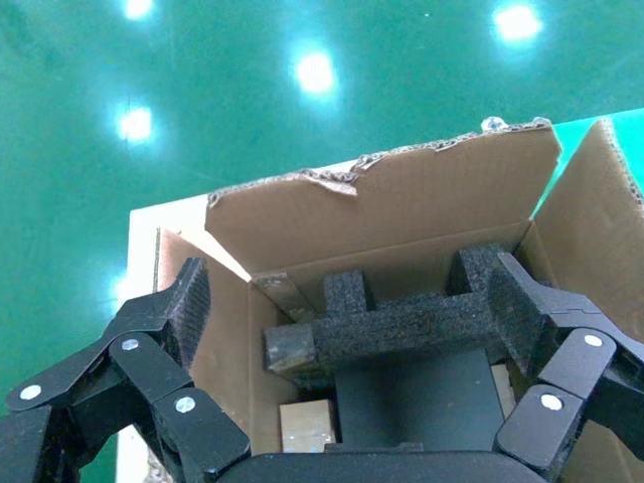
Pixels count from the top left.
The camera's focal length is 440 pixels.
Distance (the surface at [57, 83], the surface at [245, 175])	33.3 centimeters
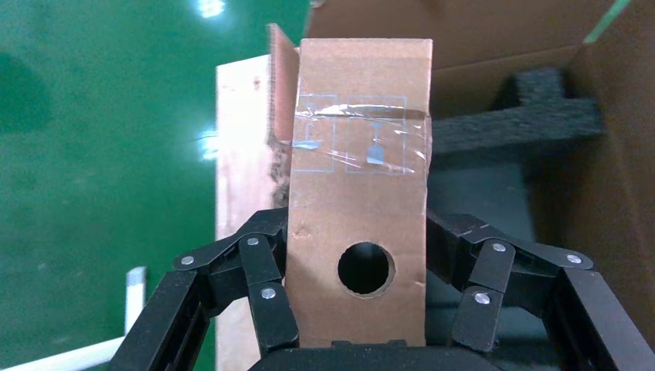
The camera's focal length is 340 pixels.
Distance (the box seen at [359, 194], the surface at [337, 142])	2.2 centimeters
